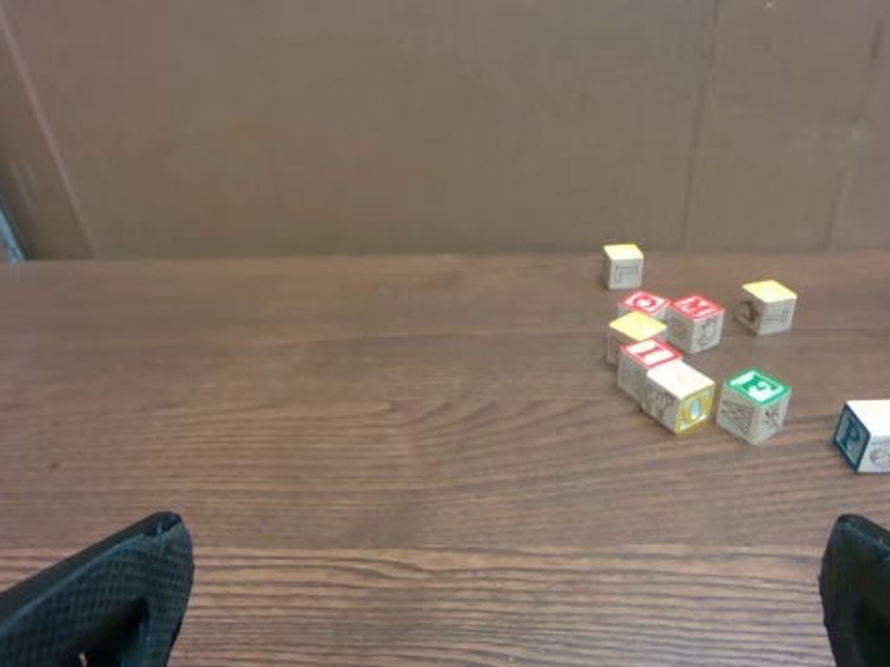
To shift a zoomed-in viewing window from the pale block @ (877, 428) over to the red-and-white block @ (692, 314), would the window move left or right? Left
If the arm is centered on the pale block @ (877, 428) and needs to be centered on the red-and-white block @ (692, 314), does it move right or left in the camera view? Left
